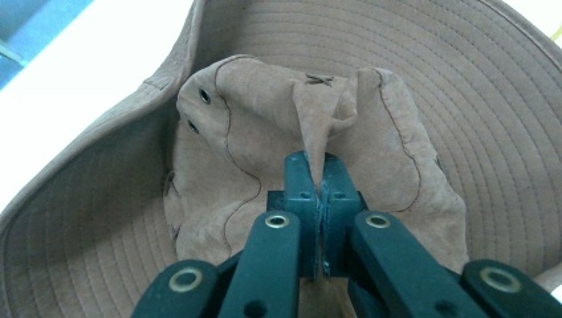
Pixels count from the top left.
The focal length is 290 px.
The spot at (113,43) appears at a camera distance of 0.321 metres.
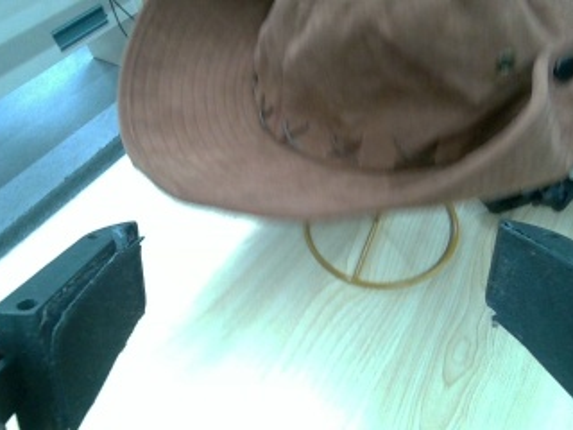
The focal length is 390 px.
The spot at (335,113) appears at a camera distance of 0.215 metres.
